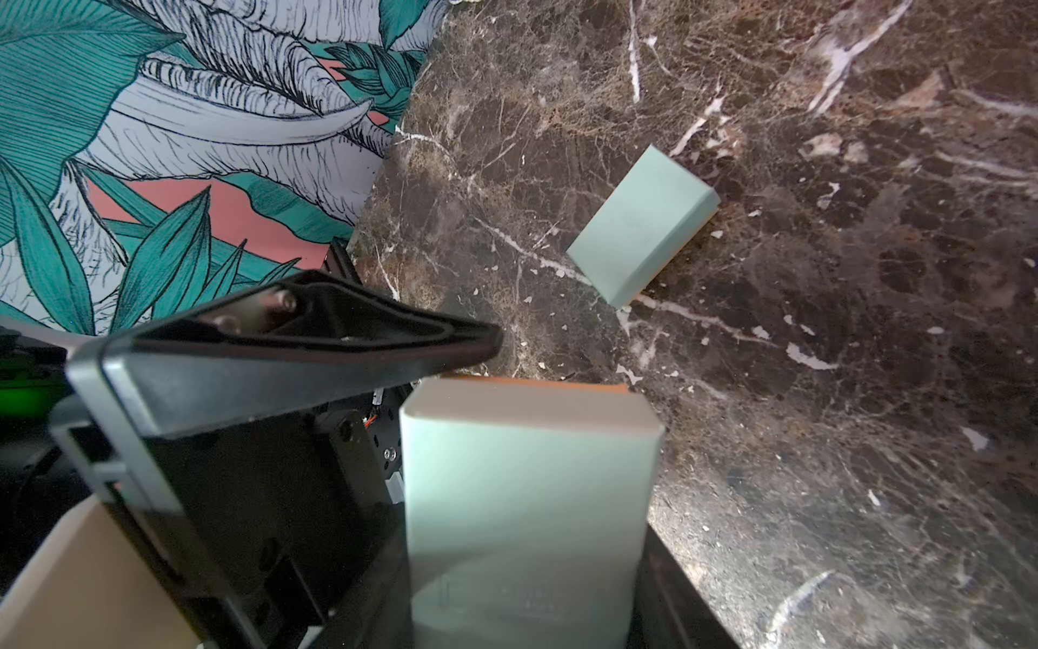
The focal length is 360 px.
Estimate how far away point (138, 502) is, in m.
0.089
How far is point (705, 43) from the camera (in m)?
0.238
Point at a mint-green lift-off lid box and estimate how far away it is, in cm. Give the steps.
Location: (661, 204)
Opposite edges: (605, 202), (673, 256)
Span in the image = √((673 − 605)² + (256 − 202)²) = 87 px
True span ≈ 5.4 cm
Distance from the camera = focal length × true span ÷ span in the image = 360 × 5.4 ÷ 87 = 22.3 cm
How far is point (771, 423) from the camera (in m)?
0.186
